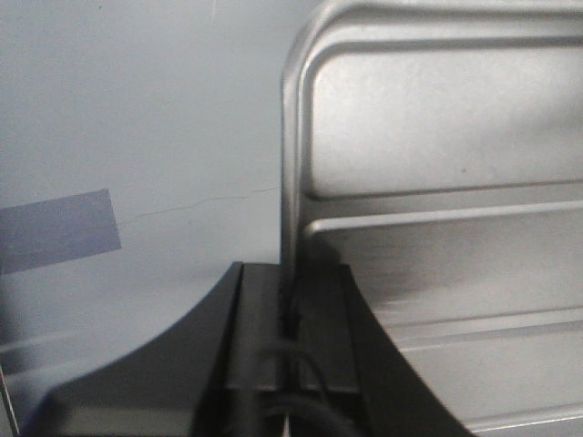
Q1. Who is nearer to the camera, pixel (522, 410) or pixel (486, 139)?
A1. pixel (486, 139)

Q2. Pixel (522, 410) and pixel (304, 247): distance, in millimetres? Roughly is fine. Leave out the unit.
A2. 116

Q3. depth from camera for pixel (494, 76)
Use millimetres. Roughly is fine. Leave out the unit.
A3. 114

Q4. dist pixel (277, 274) to pixel (294, 135), in millimetres? Roughly is fine. Leave out the unit.
A4. 34

Q5. How far is pixel (277, 274) from where the picture was taken, in millimetres? Roughly is fine. Leave out the unit.
A5. 112

Q6. I'm wondering how far pixel (315, 224) is from pixel (486, 139). Use millimetres. Roughly is fine. Leave out the unit.
A6. 50

Q7. Depth to pixel (304, 247), please. Use millimetres. Roughly is fine. Leave out the unit.
A7. 113

